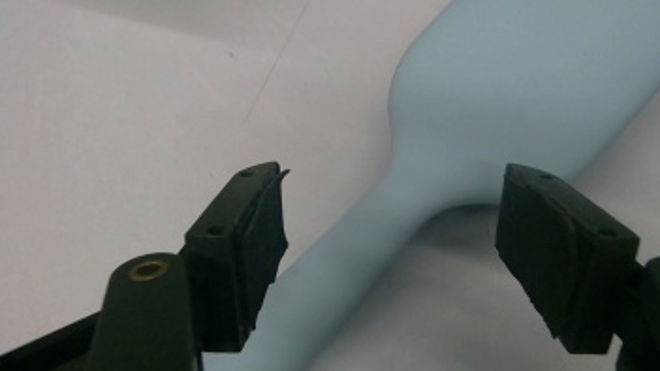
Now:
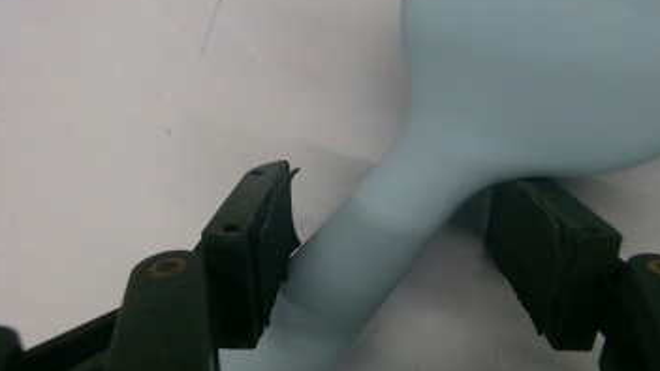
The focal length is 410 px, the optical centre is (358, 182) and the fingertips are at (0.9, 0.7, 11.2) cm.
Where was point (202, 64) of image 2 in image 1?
[243, 130]
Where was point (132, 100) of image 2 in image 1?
[186, 152]
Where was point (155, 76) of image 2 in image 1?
[206, 136]
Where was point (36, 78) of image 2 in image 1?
[113, 132]
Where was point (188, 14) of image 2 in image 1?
[238, 95]
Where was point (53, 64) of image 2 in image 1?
[129, 124]
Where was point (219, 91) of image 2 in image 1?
[254, 148]
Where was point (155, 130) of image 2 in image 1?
[200, 174]
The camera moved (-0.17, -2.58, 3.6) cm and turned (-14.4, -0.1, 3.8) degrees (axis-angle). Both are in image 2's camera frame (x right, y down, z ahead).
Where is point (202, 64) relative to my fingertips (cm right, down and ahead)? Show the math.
Match in image 1: (243, 130)
Lens distortion: small
Without the rotation = (243, 130) rotated by (14.4, 0.1, -3.8) degrees = (229, 28)
Disparity in y = 28 - 64 = -36 px
Pixels from centre = 28 - 182 = -154 px
Depth = (focal length * move down - pixels from centre * move ahead) / disparity = (410 * (-2.58) - (-154) * 3.6) / (-36) = (-1057.8 - (-554.4)) / (-36) = -503.4 / (-36) = 14.0 cm
Right of the camera = (x - centre x) * depth / focal length = (202 - 358) * 14.0 / 410 = -5.3 cm
Down from the camera = (y - centre y) * depth / focal length = (64 - 182) * 14.0 / 410 = -4.0 cm
From the fingertips = (right, down, depth) - fingertips = (-5.3, -4.0, 14.0) - (0.9, 0.7, 11.2) = (-6.2, -4.7, 2.8) cm
If I closed now, would that point be between the fingertips? no
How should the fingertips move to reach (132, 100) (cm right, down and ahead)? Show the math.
Match in image 1: (186, 152)
Lens distortion: small
Without the rotation = (186, 152) rotated by (14.4, 0.1, -3.8) degrees = (173, 57)
Disparity in y = 57 - 100 = -43 px
Pixels from centre = 57 - 182 = -125 px
Depth = (focal length * move down - pixels from centre * move ahead) / disparity = (410 * (-2.58) - (-125) * 3.6) / (-43) = (-1057.8 - (-450)) / (-43) = -607.8 / (-43) = 14.1 cm
Right of the camera = (x - centre x) * depth / focal length = (132 - 358) * 14.1 / 410 = -7.8 cm
Down from the camera = (y - centre y) * depth / focal length = (100 - 182) * 14.1 / 410 = -2.8 cm
From the fingertips = (right, down, depth) - fingertips = (-7.8, -2.8, 14.1) - (0.9, 0.7, 11.2) = (-8.7, -3.5, 2.9) cm
If I closed now, would that point be between the fingertips? no
